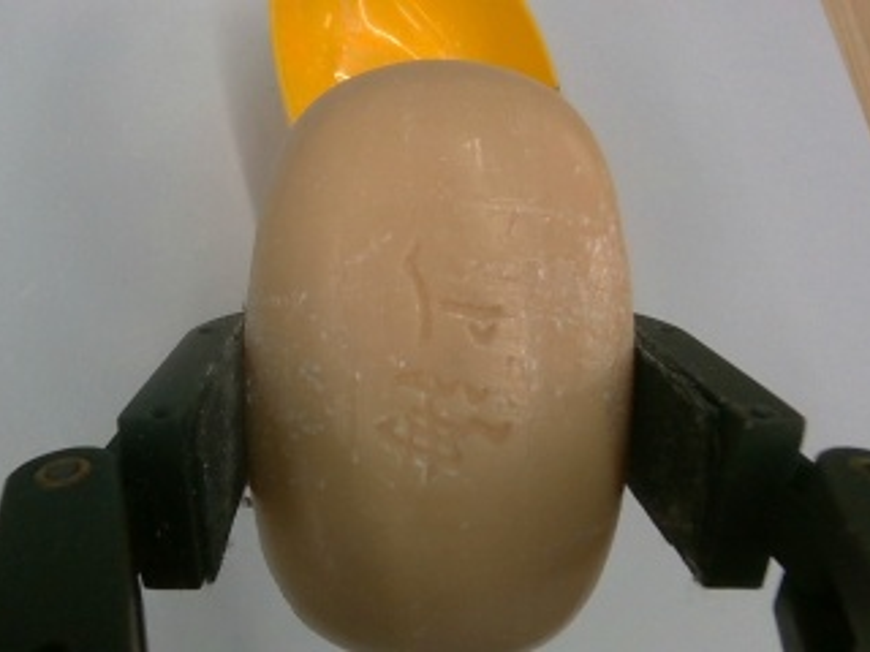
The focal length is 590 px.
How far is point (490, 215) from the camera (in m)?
0.07
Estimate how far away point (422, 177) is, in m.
0.08
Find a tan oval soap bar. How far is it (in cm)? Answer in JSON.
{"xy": [441, 294], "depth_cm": 7.4}
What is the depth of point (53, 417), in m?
0.19
